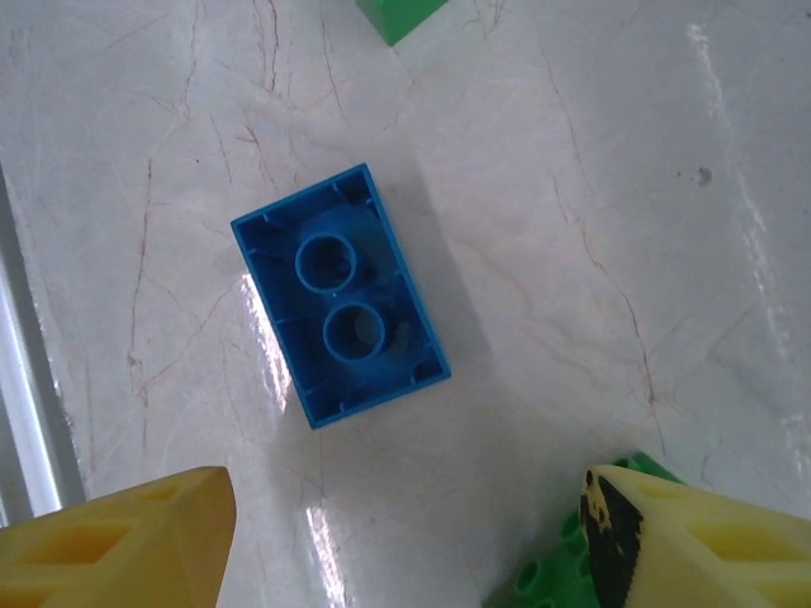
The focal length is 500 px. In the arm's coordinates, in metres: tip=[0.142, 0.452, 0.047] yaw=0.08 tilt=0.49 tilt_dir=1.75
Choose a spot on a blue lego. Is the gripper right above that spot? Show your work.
Blue lego: at (322, 253)
Going straight down, the gripper lands at: (414, 448)
Gap right in the image ~ -0.021 m
Gap up in the image ~ 0.048 m
Image right, in the arm's axes = (cos(yaw), sin(yaw)) = (cos(0.08), sin(0.08)) = (0.997, 0.080)
Image up, in the arm's axes = (-sin(yaw), cos(yaw)) = (-0.080, 0.997)
Move = gap right * image right + gap up * image up = -0.021 * (0.997, 0.080) + 0.048 * (-0.080, 0.997) = (-0.025, 0.046) m
Target = tip + move = (0.142, 0.452) + (-0.025, 0.046) = (0.117, 0.498) m
Distance to move = sqrt((-0.025)**2 + 0.046**2) = 0.052 m
Lined up (within 0.02 m)? 0.052 >= 0.02, so no
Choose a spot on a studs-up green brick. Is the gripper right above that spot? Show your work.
Studs-up green brick: at (393, 28)
Going straight down, the gripper lands at: (414, 448)
Gap right in the image ~ -0.003 m
Gap up in the image ~ 0.103 m
Image right, in the arm's axes = (cos(yaw), sin(yaw)) = (cos(0.08), sin(0.08)) = (0.997, 0.080)
Image up, in the arm's axes = (-sin(yaw), cos(yaw)) = (-0.080, 0.997)
Move = gap right * image right + gap up * image up = -0.003 * (0.997, 0.080) + 0.103 * (-0.080, 0.997) = (-0.011, 0.102) m
Target = tip + move = (0.142, 0.452) + (-0.011, 0.102) = (0.131, 0.554) m
Distance to move = sqrt((-0.011)**2 + 0.102**2) = 0.103 m
Lined up (within 0.02 m)? 0.103 >= 0.02, so no
